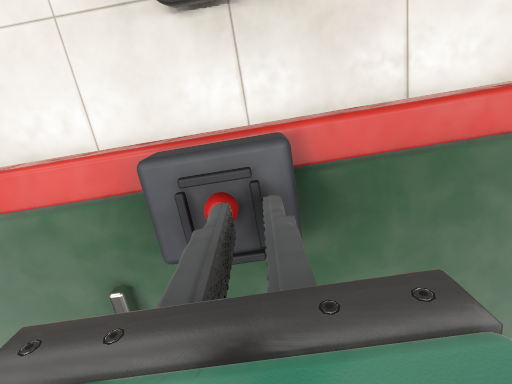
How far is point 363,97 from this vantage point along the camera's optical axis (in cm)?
107.3

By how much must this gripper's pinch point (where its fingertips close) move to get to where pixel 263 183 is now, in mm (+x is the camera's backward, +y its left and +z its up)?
(-53, -11, 23)

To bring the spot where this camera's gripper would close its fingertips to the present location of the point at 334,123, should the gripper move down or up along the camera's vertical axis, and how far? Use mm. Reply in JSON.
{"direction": "up", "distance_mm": 83}

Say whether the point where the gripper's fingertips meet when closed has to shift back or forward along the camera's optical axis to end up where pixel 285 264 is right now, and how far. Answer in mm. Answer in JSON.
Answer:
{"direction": "back", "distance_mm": 82}

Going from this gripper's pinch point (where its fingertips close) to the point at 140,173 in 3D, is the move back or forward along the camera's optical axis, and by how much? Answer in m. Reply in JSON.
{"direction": "forward", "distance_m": 0.051}

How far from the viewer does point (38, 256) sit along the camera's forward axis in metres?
0.315

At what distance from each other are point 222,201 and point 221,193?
0.033ft

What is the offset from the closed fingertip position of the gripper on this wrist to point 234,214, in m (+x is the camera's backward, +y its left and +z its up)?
(-0.049, 0.013, -0.002)

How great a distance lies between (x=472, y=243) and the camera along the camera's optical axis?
0.311 m

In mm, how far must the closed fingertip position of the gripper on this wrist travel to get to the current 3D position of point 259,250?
78

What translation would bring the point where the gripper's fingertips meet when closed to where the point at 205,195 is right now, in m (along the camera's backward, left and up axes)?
(-0.056, 0.038, 0.013)

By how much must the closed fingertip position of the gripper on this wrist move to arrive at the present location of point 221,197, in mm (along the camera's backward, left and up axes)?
(-46, 23, 12)

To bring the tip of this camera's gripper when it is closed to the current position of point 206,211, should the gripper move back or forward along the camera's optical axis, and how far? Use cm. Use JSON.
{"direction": "forward", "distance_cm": 4.8}

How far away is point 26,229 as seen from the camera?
306 millimetres

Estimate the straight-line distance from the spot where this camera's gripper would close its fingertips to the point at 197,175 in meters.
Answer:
0.070

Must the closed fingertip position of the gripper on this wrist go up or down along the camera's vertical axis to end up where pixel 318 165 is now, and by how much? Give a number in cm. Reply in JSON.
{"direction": "up", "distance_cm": 4.3}

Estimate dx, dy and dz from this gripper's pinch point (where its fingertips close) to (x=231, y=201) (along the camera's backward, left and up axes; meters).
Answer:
(-0.048, 0.015, 0.008)

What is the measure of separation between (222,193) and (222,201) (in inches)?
0.40

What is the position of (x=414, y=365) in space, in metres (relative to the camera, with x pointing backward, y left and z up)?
(-0.048, -0.026, -0.029)

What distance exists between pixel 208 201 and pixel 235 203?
22mm
